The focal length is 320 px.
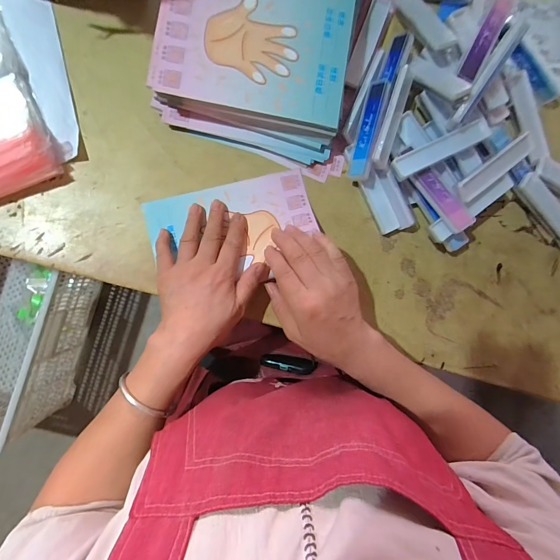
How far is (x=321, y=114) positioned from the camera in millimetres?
369

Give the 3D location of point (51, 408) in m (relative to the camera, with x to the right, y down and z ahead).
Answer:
(-0.729, 0.410, 1.011)

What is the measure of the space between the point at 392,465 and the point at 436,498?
0.121 feet

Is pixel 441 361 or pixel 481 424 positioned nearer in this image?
pixel 481 424

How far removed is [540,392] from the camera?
1.530 feet

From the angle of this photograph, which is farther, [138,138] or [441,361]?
[441,361]

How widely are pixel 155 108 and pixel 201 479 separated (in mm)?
407

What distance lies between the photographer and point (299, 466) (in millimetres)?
243

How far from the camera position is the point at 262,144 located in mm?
412

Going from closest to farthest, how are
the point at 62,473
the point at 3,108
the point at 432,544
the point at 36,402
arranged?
the point at 432,544 < the point at 62,473 < the point at 3,108 < the point at 36,402

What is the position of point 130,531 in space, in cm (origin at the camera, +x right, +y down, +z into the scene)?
(-10.0, 16.8, 21.2)

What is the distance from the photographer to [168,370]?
13.10 inches

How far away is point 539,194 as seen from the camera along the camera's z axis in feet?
1.433

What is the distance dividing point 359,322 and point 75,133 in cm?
41.6

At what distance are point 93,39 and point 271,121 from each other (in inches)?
9.96

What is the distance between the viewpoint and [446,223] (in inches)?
15.52

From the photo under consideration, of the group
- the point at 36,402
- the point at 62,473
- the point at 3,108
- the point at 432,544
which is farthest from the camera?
the point at 36,402

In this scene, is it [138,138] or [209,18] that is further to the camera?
[138,138]

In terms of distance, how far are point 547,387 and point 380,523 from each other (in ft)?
1.404

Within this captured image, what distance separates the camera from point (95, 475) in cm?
31.7

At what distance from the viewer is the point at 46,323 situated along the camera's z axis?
2.701 ft

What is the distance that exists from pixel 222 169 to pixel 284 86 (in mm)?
122

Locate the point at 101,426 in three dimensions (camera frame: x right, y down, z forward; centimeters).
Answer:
(-18.8, 15.5, 33.4)
